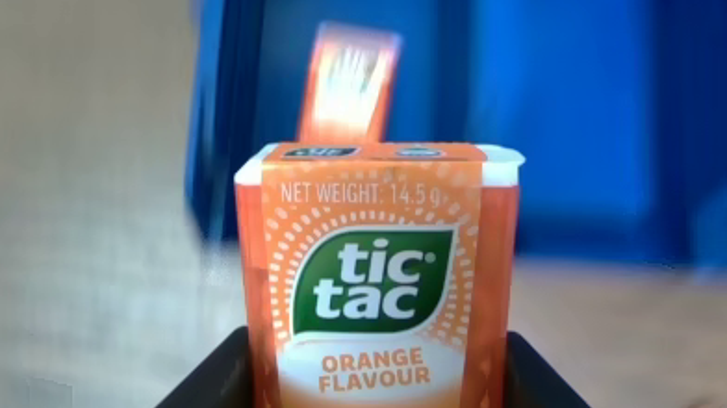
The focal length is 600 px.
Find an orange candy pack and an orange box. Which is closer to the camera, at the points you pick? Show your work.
Orange candy pack: at (375, 221), depth ≈ 7.3 cm
Orange box: at (355, 52), depth ≈ 22.4 cm
Depths: 7.3 < 22.4
Answer: orange candy pack
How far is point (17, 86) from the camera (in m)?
0.265
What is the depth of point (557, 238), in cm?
26.2
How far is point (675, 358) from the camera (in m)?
0.260
